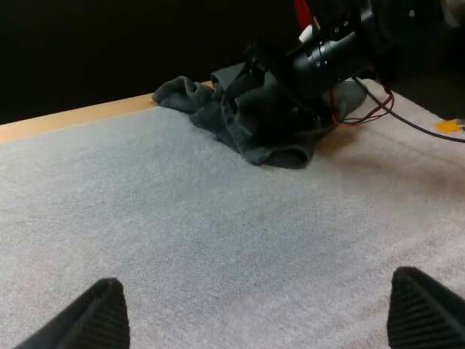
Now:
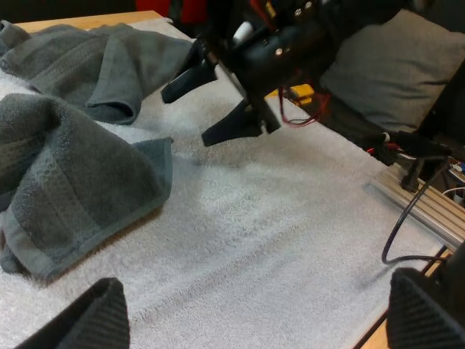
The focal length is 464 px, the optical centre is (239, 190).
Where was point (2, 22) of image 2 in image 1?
[194, 83]
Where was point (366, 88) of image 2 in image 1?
out of view
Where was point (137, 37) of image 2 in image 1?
hidden
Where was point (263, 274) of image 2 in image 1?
hidden
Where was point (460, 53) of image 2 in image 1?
out of view
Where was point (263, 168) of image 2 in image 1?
[446, 210]
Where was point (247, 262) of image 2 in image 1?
hidden
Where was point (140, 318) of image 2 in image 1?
out of view
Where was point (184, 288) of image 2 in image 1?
[363, 336]
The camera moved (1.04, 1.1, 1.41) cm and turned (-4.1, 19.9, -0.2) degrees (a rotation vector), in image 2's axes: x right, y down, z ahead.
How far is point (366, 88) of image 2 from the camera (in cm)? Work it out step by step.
In image 1: out of view, so can't triangulate
Estimated depth ≈ 126.1 cm
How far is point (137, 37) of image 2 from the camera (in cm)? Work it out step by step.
In image 1: hidden, so can't triangulate
Estimated depth ≈ 72.4 cm
